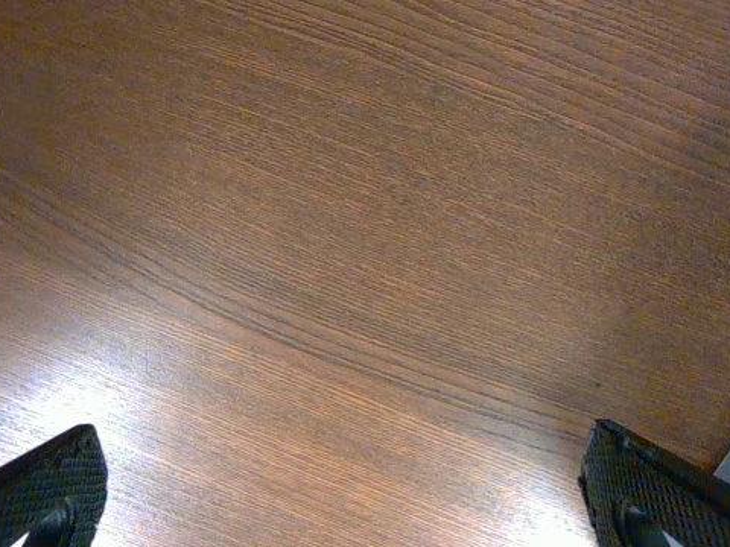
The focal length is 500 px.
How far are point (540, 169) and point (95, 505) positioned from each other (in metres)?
0.24

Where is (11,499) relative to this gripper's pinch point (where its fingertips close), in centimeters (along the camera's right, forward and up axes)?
(-4.6, -2.7, 0.2)

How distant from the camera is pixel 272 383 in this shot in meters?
0.30

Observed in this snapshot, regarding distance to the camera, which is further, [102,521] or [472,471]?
[102,521]

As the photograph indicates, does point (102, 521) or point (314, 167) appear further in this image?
point (102, 521)

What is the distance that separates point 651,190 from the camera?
25.6 cm

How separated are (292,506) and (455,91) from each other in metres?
0.27

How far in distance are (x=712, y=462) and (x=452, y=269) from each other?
0.597ft

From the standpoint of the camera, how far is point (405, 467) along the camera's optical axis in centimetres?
29.8

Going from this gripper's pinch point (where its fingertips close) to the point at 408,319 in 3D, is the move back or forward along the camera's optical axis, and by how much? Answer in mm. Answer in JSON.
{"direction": "forward", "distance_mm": 186}

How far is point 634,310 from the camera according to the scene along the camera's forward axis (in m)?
0.27

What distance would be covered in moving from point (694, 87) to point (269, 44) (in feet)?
0.70

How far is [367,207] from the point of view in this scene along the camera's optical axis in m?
0.27

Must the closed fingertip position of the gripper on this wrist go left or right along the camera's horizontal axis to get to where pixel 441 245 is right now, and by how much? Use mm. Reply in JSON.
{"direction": "right", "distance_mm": 46}

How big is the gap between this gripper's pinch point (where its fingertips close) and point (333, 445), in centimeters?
21.7

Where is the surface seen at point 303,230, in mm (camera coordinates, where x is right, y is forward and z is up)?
(-35, 277, 24)

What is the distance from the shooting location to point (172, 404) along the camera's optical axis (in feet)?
1.00

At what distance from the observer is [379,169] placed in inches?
10.50

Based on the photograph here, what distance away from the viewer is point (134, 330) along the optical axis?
0.977ft

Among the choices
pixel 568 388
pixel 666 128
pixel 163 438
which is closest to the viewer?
pixel 666 128

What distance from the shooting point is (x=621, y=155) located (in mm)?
254

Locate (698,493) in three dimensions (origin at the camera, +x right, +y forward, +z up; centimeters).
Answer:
(4.5, 6.7, -3.0)

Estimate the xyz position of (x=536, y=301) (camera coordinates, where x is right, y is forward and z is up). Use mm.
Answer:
(93, 272, -15)

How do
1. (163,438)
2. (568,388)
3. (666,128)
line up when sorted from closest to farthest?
1. (666,128)
2. (568,388)
3. (163,438)

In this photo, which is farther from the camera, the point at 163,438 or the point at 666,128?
the point at 163,438

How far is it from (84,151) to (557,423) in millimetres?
314

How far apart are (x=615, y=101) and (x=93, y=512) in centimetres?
27.1
